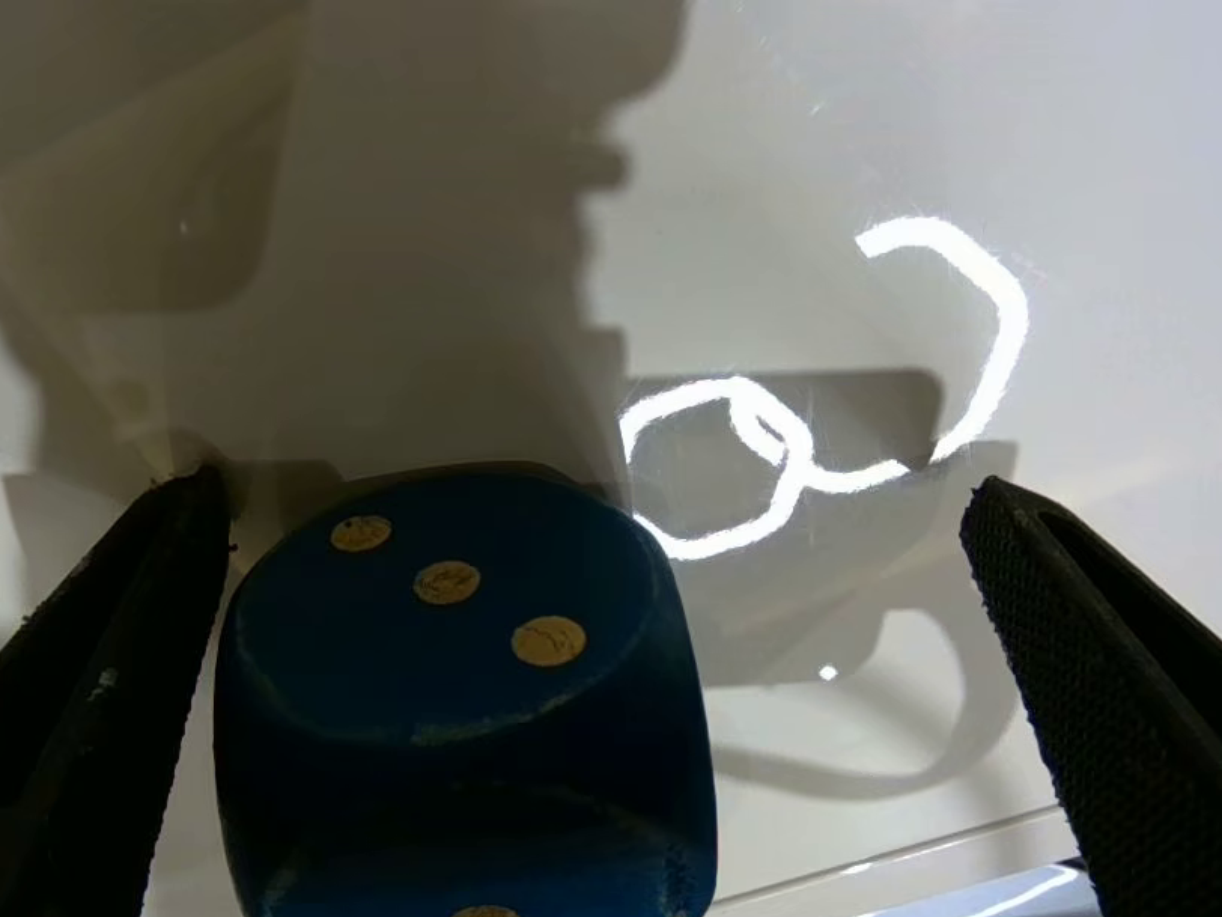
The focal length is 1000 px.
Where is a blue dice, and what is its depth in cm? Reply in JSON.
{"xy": [467, 810], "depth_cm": 9.5}
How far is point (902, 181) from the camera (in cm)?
11.2
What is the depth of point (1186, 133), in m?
0.110
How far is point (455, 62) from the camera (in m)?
0.103
